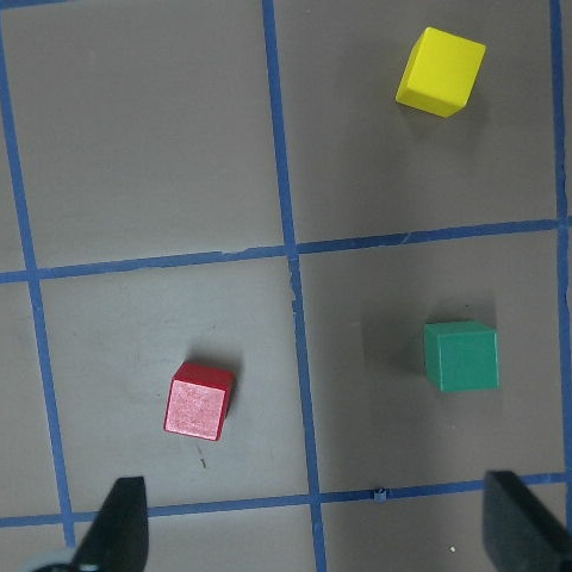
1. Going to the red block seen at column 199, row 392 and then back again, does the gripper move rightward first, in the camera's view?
No
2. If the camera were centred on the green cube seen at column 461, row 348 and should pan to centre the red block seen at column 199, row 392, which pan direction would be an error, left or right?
Right
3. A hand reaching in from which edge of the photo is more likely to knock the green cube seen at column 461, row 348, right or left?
Right
